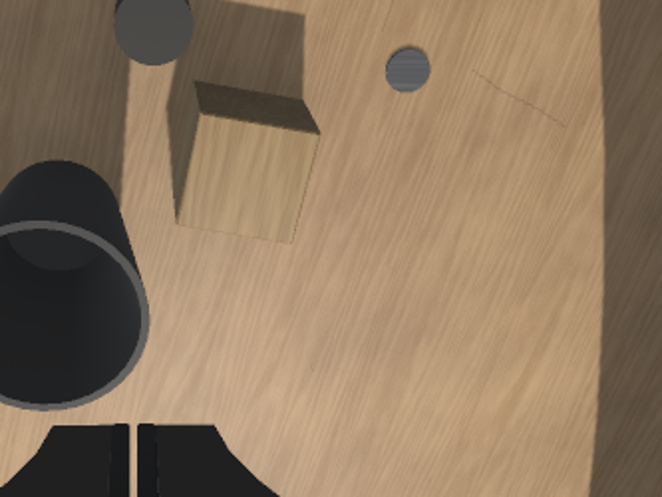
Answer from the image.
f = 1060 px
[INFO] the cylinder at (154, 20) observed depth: 0.40 m
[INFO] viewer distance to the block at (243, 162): 0.40 m
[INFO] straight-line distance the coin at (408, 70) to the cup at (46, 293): 0.18 m
